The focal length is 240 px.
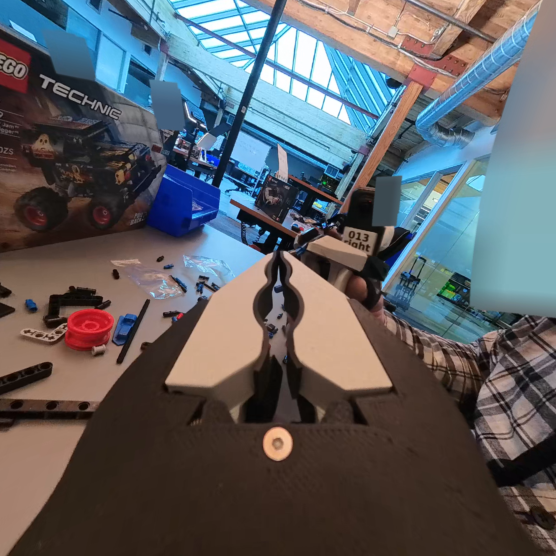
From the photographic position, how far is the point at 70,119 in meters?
0.238

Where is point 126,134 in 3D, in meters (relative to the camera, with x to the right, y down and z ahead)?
(-0.192, -0.183, 0.306)

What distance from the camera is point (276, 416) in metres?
0.222

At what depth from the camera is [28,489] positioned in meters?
0.120

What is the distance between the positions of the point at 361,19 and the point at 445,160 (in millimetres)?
2475

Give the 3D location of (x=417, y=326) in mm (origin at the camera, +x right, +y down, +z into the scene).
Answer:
(2139, 737, 3590)

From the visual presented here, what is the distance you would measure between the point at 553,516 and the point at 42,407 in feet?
1.128

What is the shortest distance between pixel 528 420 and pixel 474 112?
456.6 cm

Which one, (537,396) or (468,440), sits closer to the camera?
(468,440)

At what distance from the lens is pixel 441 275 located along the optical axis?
3797mm

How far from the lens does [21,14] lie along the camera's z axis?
163.73 inches

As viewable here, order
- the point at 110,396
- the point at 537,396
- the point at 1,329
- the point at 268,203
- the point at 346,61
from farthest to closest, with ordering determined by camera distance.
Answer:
the point at 346,61 > the point at 268,203 > the point at 537,396 > the point at 1,329 > the point at 110,396

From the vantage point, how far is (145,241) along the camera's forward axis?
415mm

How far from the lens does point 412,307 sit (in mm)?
4037

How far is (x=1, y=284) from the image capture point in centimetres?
21.5

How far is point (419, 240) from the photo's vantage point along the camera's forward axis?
149.62 inches

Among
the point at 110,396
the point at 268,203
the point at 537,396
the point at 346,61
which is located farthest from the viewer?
the point at 346,61

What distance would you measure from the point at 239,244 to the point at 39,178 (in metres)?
0.419

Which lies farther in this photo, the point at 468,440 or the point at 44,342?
the point at 44,342

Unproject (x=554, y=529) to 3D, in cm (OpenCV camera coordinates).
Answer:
(18.5, 16.8, 15.6)

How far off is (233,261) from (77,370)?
358 mm

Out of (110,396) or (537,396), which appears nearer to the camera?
(110,396)

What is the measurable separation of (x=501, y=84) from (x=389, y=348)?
4817 mm
